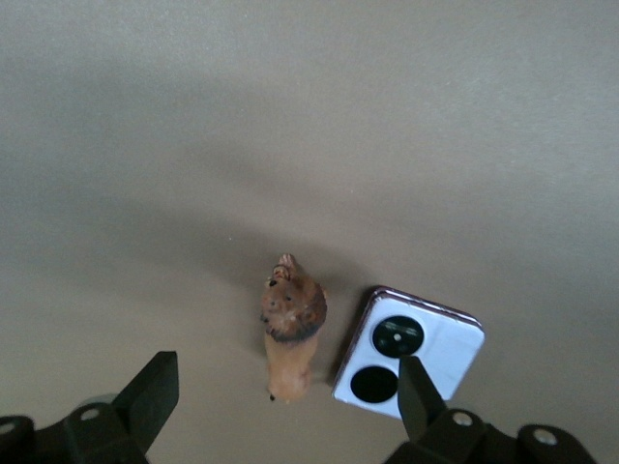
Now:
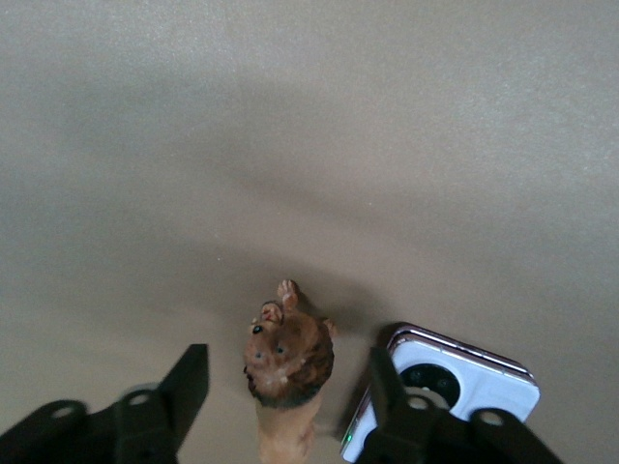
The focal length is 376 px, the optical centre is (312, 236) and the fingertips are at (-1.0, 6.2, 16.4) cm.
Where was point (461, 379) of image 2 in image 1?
[425, 326]
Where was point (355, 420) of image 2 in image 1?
[343, 365]
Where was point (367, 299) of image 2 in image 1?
[350, 267]
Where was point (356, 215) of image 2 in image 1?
[340, 200]
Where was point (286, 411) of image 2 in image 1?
[292, 348]
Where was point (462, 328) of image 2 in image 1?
[425, 287]
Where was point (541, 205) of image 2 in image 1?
[482, 190]
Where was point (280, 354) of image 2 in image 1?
[289, 301]
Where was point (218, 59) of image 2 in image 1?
[219, 68]
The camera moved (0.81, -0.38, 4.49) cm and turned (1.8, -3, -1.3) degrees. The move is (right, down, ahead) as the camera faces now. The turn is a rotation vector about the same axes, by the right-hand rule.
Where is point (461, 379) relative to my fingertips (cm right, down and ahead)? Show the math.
Same point in image 1: (425, 326)
Lens distortion: small
With the camera's turn undone = (425, 326) rotated by (-1.8, 3, 1.3) degrees = (446, 343)
Disparity in y = 343 - 379 = -36 px
Pixels from centre = 343 - 236 = 107 px
Depth = (focal length * move down - pixels from centre * move ahead) / disparity = (376 * (-0.38) - 107 * 4.49) / (-36) = (-142.88 - 480.43) / (-36) = -623.31 / (-36) = 17.3 cm
Right of the camera = (x - centre x) * depth / focal length = (461 - 312) * 17.3 / 376 = 6.9 cm
Down from the camera = (y - centre y) * depth / focal length = (379 - 236) * 17.3 / 376 = 6.6 cm
From the fingertips = (right, down, depth) - fingertips = (6.9, 6.6, 17.3) - (-1.0, 6.2, 16.4) = (7.9, 0.4, 0.9) cm
Between the fingers? no
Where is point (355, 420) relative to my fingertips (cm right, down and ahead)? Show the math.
Same point in image 1: (343, 365)
Lens distortion: small
With the camera's turn undone = (343, 365) rotated by (-1.8, 3, 1.3) degrees = (360, 380)
Disparity in y = 380 - 420 = -40 px
Pixels from centre = 380 - 236 = 144 px
Depth = (focal length * move down - pixels from centre * move ahead) / disparity = (376 * (-0.38) - 144 * 4.49) / (-40) = (-142.88 - 646.56) / (-40) = -789.44 / (-40) = 19.7 cm
Right of the camera = (x - centre x) * depth / focal length = (355 - 312) * 19.7 / 376 = 2.3 cm
Down from the camera = (y - centre y) * depth / focal length = (420 - 236) * 19.7 / 376 = 9.6 cm
From the fingertips = (right, down, depth) - fingertips = (2.3, 9.6, 19.7) - (-1.0, 6.2, 16.4) = (3.3, 3.4, 3.3) cm
Between the fingers? no
